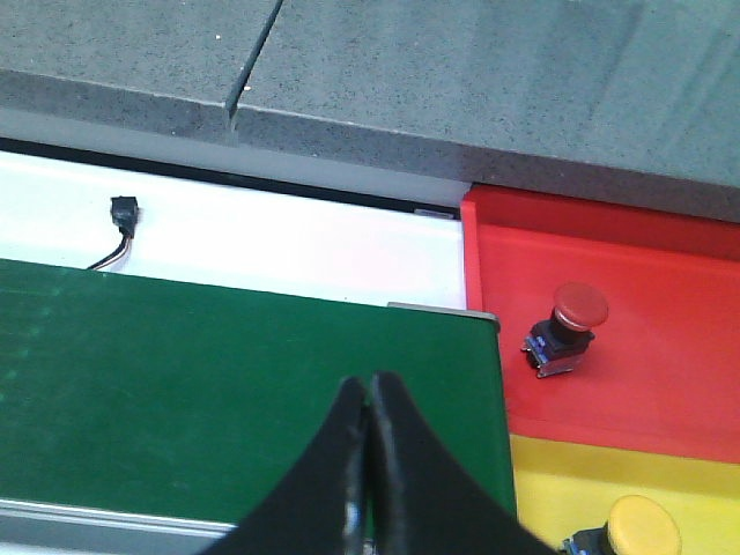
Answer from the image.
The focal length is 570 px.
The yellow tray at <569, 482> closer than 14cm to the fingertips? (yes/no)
No.

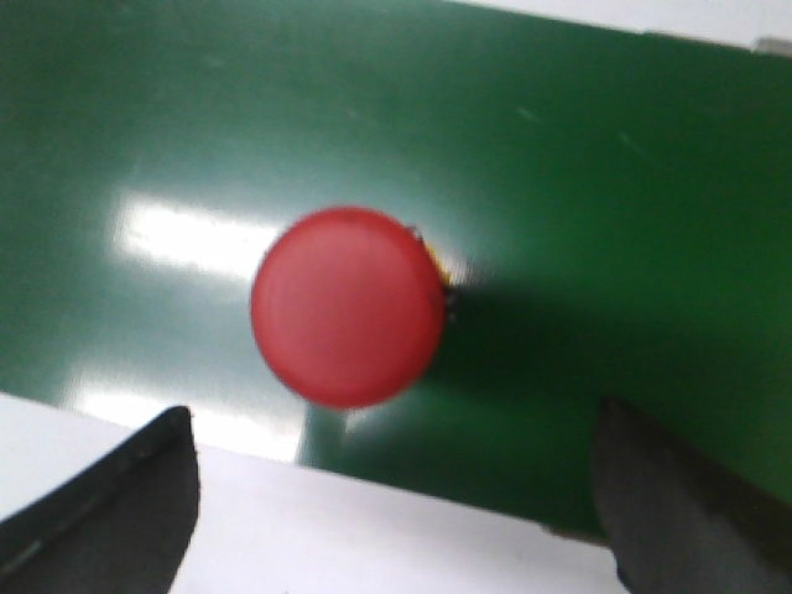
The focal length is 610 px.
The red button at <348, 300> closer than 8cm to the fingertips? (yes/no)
Yes.

